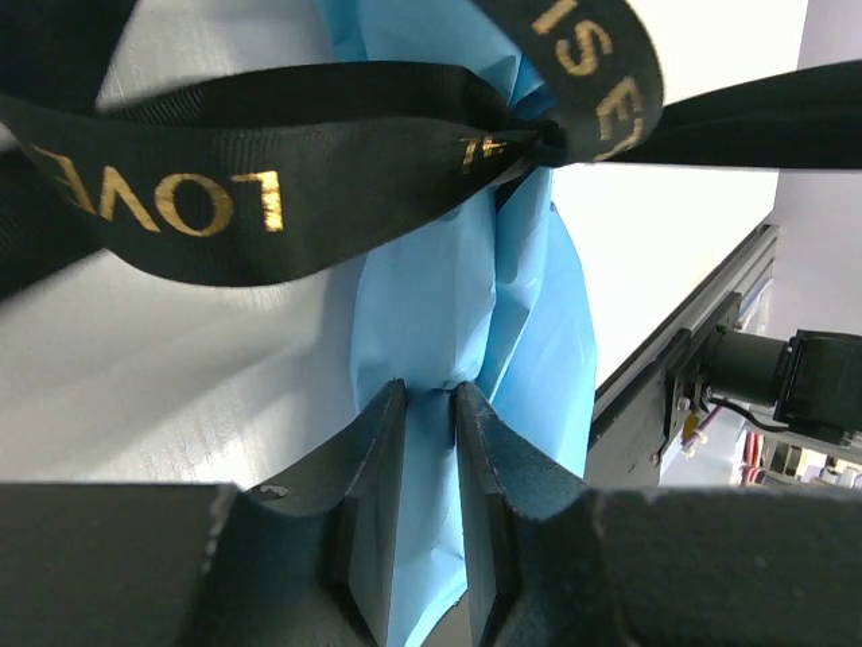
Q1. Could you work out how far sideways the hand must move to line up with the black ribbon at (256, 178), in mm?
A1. It comes to 24 millimeters to the left.

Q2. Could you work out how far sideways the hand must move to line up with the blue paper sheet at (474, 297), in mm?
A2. It comes to 12 millimeters to the right.

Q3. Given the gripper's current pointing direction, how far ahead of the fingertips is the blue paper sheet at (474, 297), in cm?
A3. 0.8 centimeters along the approach axis.

